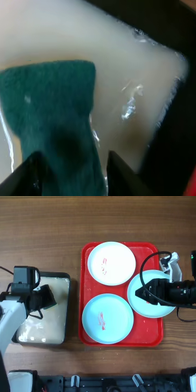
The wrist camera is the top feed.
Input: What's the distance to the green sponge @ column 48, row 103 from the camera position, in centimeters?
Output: Its depth is about 10.3 centimeters.
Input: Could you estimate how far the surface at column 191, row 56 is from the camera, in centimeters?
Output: 14.4 centimeters, roughly.
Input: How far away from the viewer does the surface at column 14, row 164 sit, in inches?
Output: Roughly 4.4 inches from the viewpoint.
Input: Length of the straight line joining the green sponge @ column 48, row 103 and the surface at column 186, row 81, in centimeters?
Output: About 10.8 centimeters.
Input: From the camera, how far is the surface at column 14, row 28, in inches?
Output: 4.0 inches, roughly.
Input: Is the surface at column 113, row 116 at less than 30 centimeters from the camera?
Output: Yes.
